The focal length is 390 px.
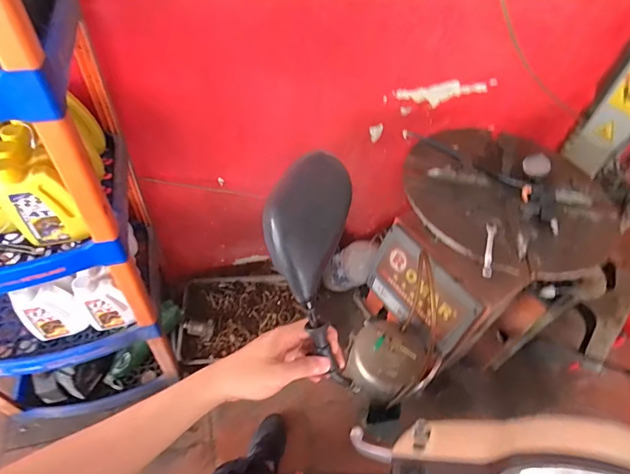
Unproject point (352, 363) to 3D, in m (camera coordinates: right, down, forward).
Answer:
(0.111, 0.370, 1.131)

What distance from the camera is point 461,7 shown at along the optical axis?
1035 mm

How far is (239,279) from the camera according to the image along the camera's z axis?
1557 mm

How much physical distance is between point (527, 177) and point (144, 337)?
3.565 ft

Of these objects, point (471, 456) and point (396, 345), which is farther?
point (396, 345)

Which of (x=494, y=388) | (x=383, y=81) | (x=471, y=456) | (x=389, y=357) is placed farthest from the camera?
(x=494, y=388)

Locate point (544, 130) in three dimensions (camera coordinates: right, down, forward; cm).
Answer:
(98.8, -45.7, 166.1)

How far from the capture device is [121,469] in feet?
1.20

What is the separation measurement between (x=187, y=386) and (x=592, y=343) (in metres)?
1.25

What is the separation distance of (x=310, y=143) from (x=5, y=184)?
83.3 centimetres

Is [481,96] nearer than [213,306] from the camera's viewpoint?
Yes

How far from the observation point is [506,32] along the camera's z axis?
1.11 metres

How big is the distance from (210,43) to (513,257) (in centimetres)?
88.2

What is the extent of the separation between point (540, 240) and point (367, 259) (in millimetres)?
601

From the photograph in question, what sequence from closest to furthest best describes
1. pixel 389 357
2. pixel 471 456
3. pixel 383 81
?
pixel 471 456 < pixel 389 357 < pixel 383 81

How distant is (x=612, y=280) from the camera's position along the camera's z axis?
131.4cm

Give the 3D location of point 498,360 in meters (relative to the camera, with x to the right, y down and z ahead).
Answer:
(0.597, 0.404, 1.260)

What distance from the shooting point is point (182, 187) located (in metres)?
1.22

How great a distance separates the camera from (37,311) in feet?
3.08

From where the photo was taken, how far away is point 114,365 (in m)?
1.26

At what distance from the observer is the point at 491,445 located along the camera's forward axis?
1.370ft

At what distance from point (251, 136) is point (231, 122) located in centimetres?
8.0

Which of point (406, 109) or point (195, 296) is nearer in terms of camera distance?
point (406, 109)
